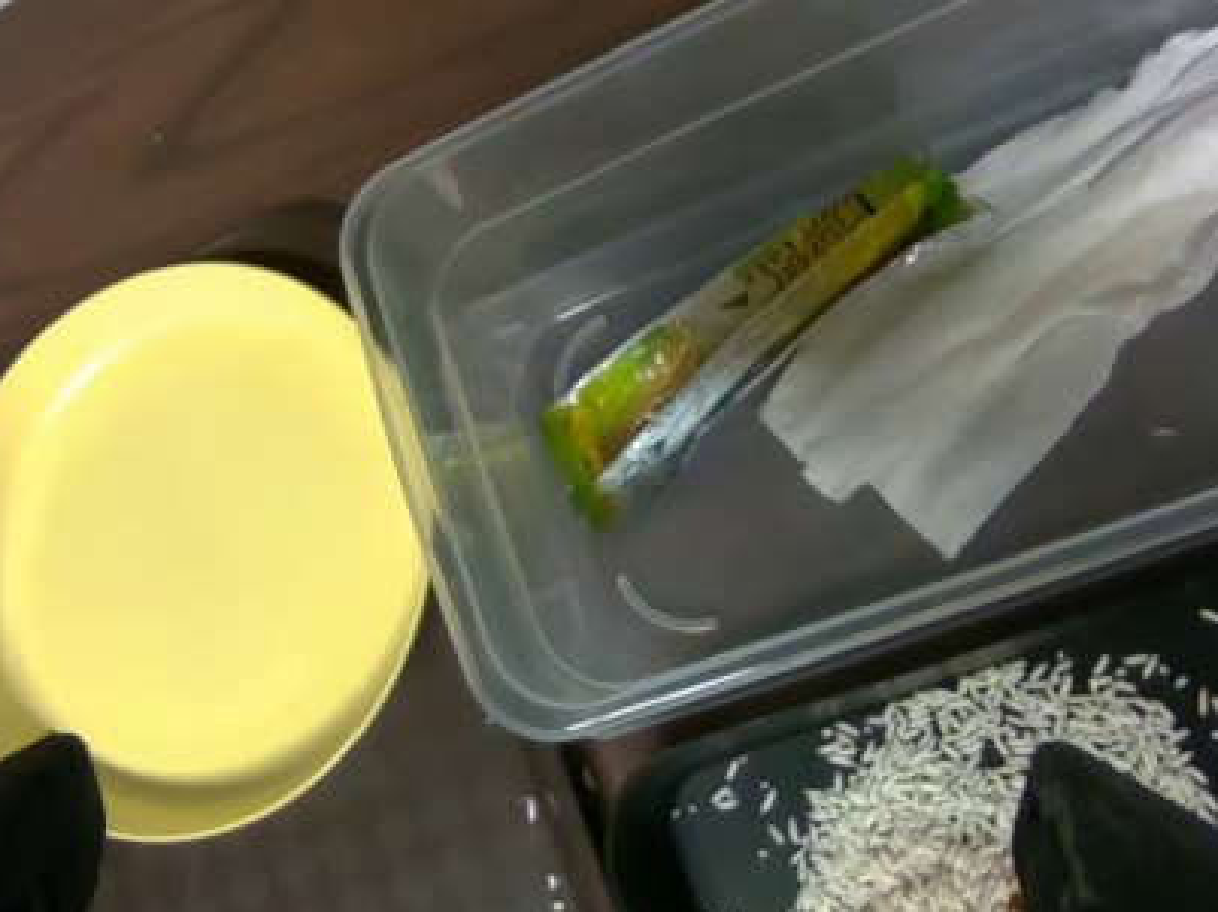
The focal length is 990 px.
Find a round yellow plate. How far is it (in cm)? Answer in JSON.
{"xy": [180, 568], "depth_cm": 33.2}
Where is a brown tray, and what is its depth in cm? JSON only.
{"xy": [368, 907], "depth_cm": 29.5}
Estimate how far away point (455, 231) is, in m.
0.236
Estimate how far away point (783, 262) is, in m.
0.270
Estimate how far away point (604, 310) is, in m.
0.297
